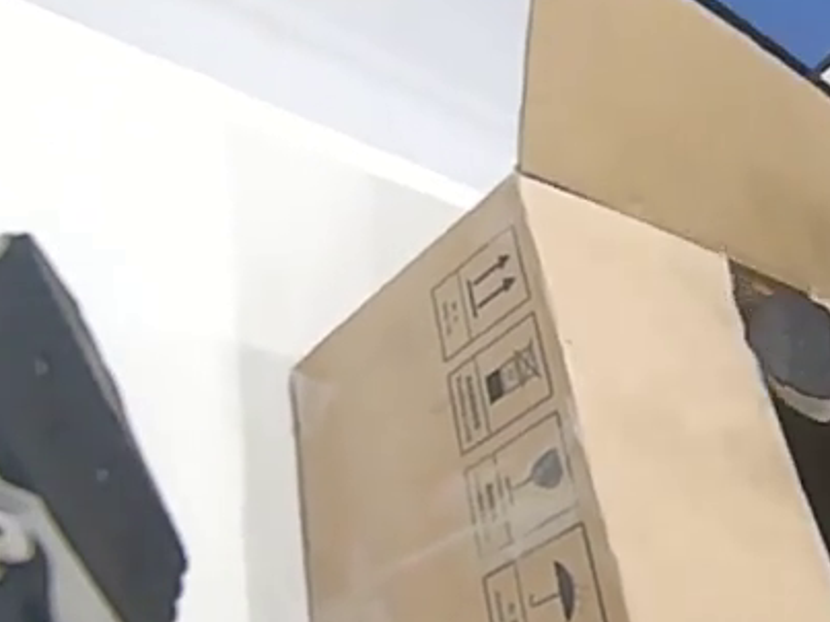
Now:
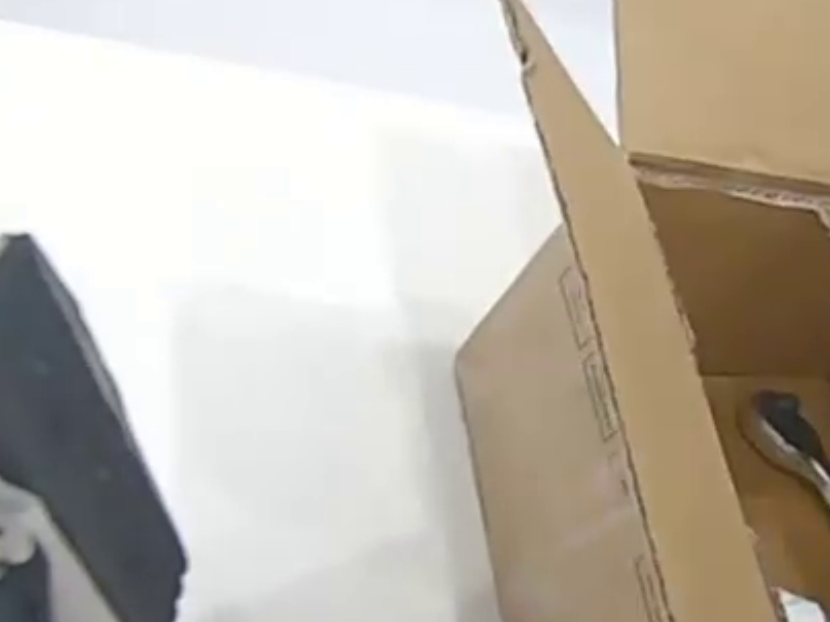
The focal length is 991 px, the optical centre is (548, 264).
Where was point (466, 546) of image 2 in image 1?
[285, 560]
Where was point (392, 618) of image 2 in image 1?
out of view
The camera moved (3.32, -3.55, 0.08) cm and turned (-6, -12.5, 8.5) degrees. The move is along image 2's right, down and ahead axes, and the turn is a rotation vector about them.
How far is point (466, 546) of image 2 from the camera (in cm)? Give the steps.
In image 1: (285, 560)
Lens distortion: small
Without the rotation = (285, 560) rotated by (6, 12.5, -8.5) degrees = (547, 461)
Shift in y = 461 − 546 = -85 px
Pixels from centre = 461 − 264 = 197 px
Depth = (focal length × move down − pixels from centre × move ahead) ÷ shift = (991 × (-3.55) − 197 × 0.08) ÷ (-85) = (-3518.05 − 15.76) ÷ (-85) = -3533.81 ÷ (-85) = 41.6 cm
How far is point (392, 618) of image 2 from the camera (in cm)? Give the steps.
In image 1: out of view, so can't triangulate
Estimated depth ≈ 39.3 cm
